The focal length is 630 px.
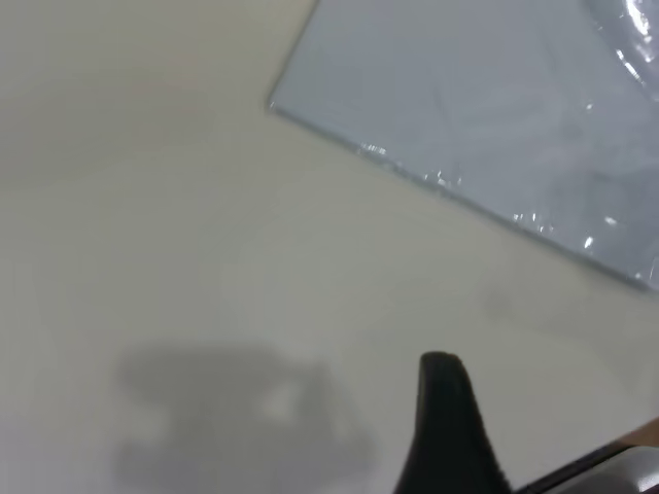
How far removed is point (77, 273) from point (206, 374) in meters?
0.106

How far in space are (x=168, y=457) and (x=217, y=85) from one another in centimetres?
25.2

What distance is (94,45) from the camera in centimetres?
43.8

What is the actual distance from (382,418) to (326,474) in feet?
0.169

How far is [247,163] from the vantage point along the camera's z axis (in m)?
0.440

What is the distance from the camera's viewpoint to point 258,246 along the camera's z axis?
16.98 inches

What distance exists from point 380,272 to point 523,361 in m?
0.118

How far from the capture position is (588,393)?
44.7cm

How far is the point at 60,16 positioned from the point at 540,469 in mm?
453

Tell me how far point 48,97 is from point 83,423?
0.217 meters

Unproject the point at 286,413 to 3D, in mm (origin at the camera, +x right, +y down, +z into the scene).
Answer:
(-33, 105, 416)

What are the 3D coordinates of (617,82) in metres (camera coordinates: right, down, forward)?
(0.214, -0.131, 0.486)

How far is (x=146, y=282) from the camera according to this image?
0.417 metres

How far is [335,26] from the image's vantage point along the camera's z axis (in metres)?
0.464

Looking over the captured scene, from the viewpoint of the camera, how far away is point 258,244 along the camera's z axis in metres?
0.432

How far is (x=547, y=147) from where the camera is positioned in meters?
0.470

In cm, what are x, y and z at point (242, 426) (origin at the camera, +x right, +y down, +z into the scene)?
(-6.1, 11.2, 41.1)

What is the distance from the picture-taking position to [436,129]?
0.462 m
